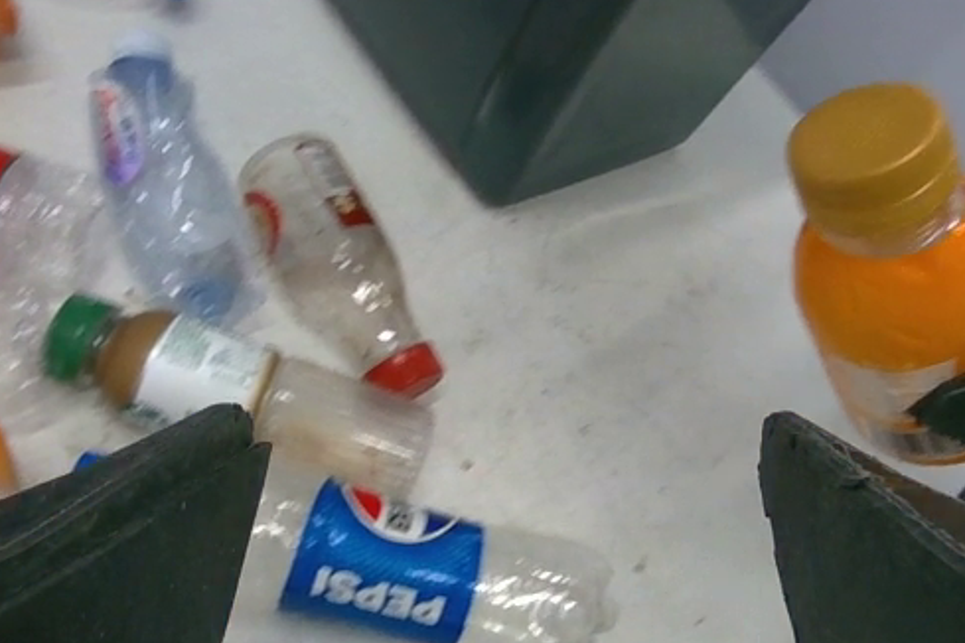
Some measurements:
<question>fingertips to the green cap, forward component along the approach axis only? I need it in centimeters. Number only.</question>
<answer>14.9</answer>
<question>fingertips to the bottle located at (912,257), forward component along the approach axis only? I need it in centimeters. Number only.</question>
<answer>7.3</answer>
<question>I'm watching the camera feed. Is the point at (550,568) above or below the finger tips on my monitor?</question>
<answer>below</answer>
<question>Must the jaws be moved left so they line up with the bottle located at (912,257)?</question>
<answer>no</answer>
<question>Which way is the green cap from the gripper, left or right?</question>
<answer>left</answer>
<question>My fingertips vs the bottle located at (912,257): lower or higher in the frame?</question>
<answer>lower</answer>
